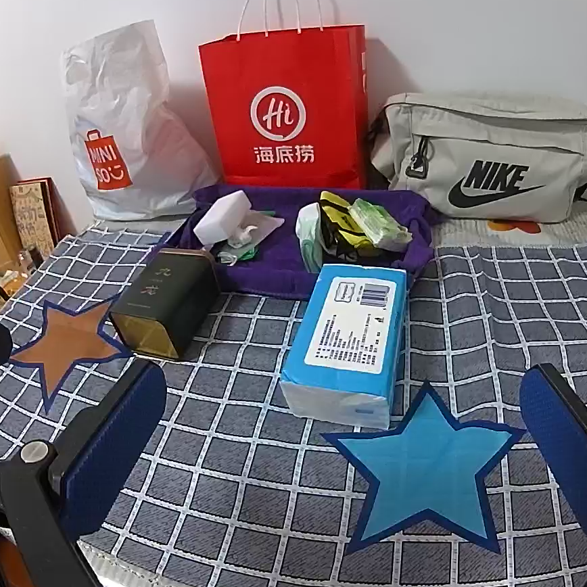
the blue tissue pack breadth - 3.7 in
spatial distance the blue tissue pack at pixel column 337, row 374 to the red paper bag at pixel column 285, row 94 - 16.4 in
